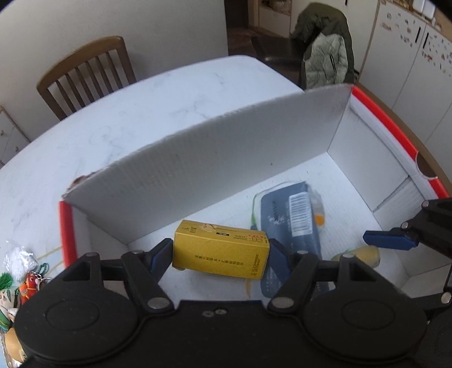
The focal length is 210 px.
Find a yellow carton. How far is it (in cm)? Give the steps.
Location: (220, 254)
Endpoints: (173, 243), (267, 257)
Span in pixels = sqrt((267 - 173)^2 + (257 - 243)^2) = 95 px
Actual span ≈ 6.6 cm
Depth = focal length * actual span / span in pixels = 210 * 6.6 / 95 = 14.6 cm
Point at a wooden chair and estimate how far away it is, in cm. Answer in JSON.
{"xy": [84, 53], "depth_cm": 60.1}
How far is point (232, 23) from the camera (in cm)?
213.5
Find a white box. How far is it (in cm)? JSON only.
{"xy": [197, 158], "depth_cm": 16.3}
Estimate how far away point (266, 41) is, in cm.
108.4
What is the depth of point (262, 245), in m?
0.14
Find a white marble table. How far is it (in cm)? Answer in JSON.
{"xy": [127, 113], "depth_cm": 32.5}
